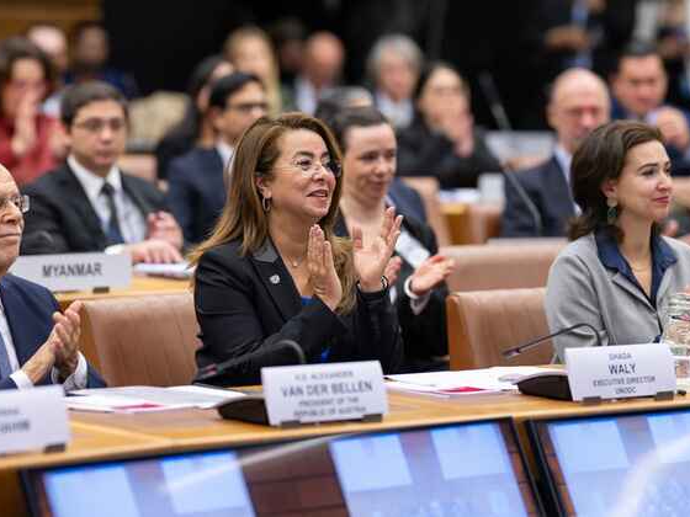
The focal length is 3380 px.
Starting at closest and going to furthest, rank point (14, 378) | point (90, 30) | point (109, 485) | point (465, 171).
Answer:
point (109, 485) < point (14, 378) < point (465, 171) < point (90, 30)

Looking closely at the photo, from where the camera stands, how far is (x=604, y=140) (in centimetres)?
903

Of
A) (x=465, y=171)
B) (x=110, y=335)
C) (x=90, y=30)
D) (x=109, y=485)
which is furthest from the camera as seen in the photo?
(x=90, y=30)

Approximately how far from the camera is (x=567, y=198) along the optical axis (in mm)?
13770

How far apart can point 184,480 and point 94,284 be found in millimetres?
4691

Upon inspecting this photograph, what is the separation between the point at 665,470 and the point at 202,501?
1.15 meters

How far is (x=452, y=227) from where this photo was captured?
1484 centimetres

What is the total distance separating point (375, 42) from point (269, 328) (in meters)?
17.1

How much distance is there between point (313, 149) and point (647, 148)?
1.19 metres

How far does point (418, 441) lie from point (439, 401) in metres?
0.70

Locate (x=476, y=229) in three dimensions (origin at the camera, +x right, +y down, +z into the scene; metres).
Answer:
(0.52, -0.12, 13.52)

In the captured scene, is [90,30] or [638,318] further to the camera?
[90,30]

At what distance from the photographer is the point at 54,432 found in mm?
5143

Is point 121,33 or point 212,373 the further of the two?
point 121,33

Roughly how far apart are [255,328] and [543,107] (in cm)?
1629

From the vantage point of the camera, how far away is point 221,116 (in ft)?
47.1

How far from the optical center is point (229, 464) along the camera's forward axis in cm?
532

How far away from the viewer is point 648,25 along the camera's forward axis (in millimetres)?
23028

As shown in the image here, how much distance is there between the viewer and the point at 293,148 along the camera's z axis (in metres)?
8.15

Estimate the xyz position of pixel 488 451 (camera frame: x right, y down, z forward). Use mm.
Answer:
(246, 330, 5793)

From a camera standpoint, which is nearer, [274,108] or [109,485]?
[109,485]

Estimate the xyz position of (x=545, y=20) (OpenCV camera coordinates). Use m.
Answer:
(1.36, -1.62, 22.97)

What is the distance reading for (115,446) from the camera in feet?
17.3
